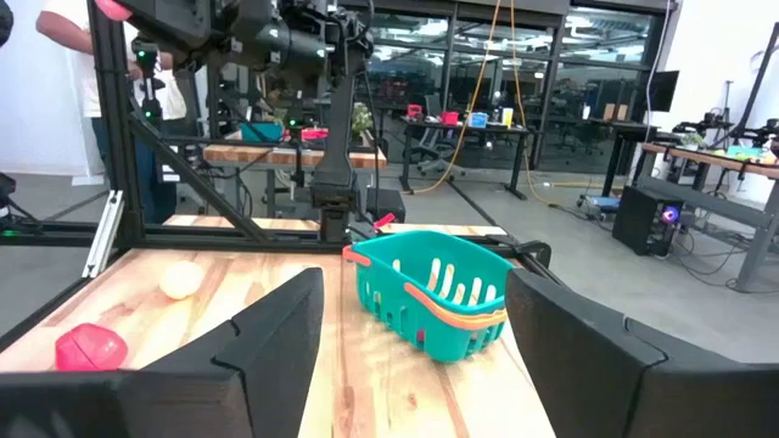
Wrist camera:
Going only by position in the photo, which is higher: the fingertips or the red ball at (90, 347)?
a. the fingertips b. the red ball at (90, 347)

a. the fingertips

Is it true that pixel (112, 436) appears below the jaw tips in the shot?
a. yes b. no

a. yes

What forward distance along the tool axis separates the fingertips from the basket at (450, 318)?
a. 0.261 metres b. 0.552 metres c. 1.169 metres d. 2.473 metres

a. 0.261 metres

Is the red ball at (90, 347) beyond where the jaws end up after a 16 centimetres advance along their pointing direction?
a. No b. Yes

b. Yes

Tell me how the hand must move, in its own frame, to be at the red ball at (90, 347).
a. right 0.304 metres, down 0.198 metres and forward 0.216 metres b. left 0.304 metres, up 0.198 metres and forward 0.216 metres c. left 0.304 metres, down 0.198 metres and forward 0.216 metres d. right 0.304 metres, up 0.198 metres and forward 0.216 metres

c. left 0.304 metres, down 0.198 metres and forward 0.216 metres

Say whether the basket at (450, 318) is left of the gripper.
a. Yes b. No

b. No

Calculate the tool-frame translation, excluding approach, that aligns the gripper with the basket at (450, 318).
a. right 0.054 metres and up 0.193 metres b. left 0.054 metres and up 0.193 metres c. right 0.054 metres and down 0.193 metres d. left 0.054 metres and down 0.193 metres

c. right 0.054 metres and down 0.193 metres

